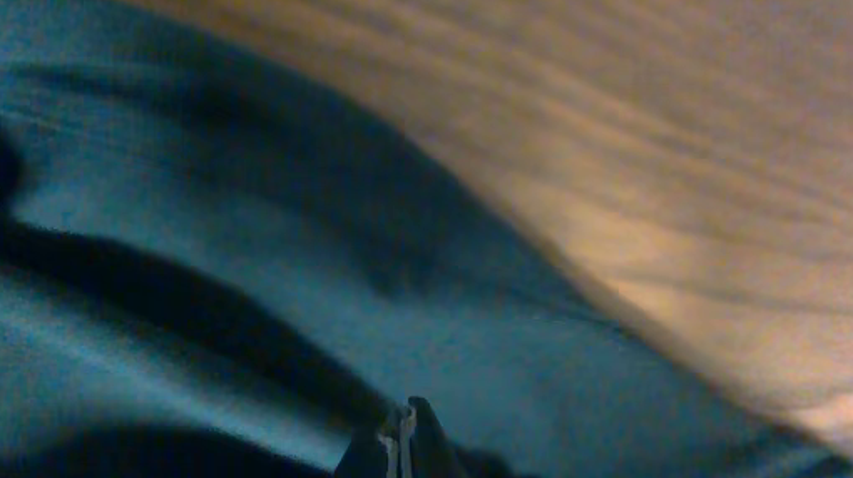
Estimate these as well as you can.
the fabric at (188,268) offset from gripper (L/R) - 4.7cm to the left
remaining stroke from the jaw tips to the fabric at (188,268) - 3.4cm
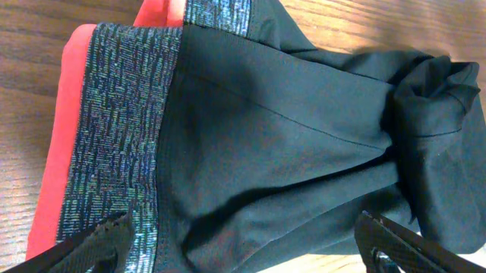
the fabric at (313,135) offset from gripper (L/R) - 5.5cm to the right
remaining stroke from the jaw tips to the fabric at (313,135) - 10.5cm
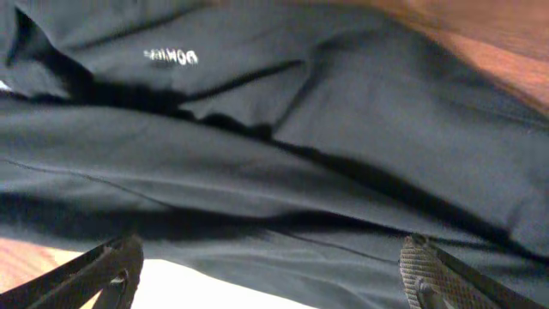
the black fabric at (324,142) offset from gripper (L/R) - 3.3cm to the right
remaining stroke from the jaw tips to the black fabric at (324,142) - 9.2cm
